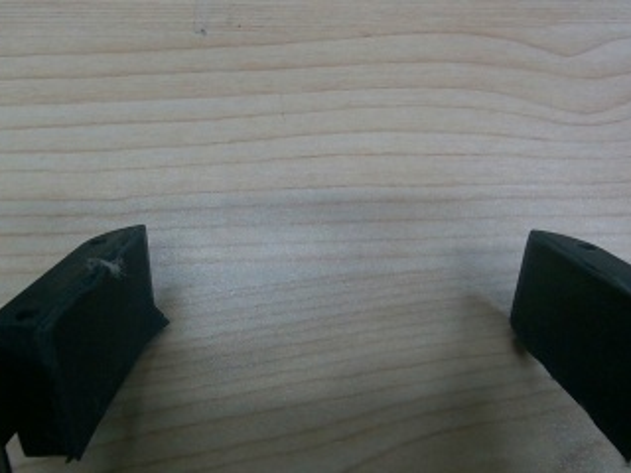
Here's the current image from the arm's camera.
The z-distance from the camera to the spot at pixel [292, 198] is 11.9 centimetres.
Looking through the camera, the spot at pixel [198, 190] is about 11.8 centimetres away.
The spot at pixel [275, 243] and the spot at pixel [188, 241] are 2.3 centimetres apart.
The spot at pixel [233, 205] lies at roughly 11.7 centimetres from the camera.
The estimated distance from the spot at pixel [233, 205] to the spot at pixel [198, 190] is 1.1 centimetres.
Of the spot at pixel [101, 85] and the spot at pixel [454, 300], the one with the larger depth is the spot at pixel [101, 85].
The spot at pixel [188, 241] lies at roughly 11.2 centimetres from the camera.
